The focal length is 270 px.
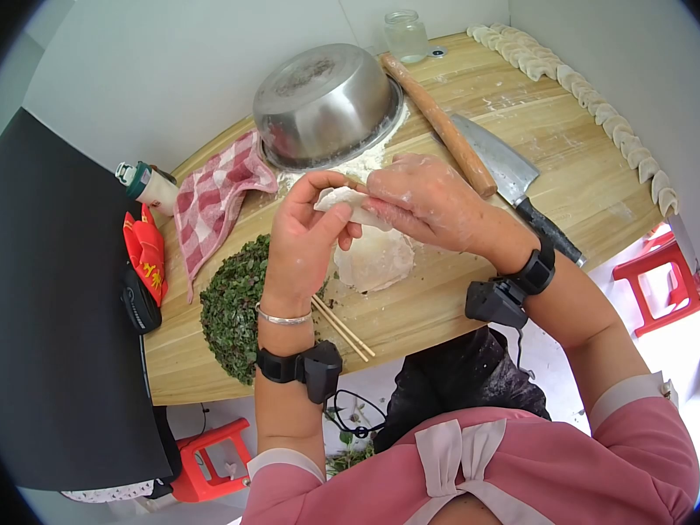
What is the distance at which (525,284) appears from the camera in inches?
8.37

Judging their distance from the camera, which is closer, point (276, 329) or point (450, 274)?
point (276, 329)

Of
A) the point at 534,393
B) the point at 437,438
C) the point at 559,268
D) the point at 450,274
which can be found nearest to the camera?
the point at 559,268

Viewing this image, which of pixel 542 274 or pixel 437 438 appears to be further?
pixel 437 438

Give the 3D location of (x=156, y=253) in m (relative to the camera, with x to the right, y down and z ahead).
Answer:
(-0.392, -0.018, 0.442)

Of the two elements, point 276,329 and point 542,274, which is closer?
point 542,274

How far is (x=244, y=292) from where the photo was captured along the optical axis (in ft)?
1.16

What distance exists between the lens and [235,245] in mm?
453

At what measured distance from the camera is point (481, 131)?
0.35 m

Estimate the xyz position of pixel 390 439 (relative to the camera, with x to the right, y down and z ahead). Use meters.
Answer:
(0.072, 0.327, 0.418)

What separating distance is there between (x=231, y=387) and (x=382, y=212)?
1.196 ft

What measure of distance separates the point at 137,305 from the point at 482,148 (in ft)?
2.33

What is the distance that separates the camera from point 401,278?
333 millimetres

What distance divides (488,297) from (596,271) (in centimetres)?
103.9

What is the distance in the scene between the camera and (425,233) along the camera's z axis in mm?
214

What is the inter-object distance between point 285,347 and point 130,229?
43.9 cm

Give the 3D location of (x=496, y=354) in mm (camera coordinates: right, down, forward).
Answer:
(249, 158, 395)

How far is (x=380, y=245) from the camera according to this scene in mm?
350

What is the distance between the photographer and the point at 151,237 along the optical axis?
0.44 m

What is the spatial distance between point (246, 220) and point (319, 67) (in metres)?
0.30

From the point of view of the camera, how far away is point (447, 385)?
408mm

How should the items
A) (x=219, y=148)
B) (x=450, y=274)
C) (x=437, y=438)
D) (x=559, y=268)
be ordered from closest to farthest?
1. (x=559, y=268)
2. (x=437, y=438)
3. (x=450, y=274)
4. (x=219, y=148)

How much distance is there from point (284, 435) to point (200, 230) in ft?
1.33
